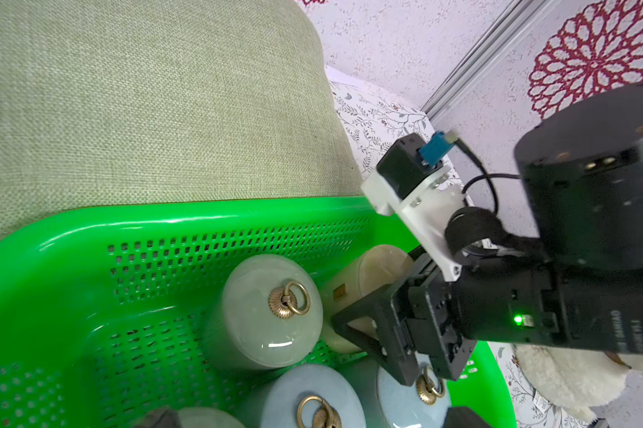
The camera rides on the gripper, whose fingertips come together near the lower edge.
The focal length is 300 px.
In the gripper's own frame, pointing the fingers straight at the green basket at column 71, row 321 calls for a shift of 17.2 cm to the left and 4.3 cm down.
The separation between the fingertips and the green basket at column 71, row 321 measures 20.4 cm.
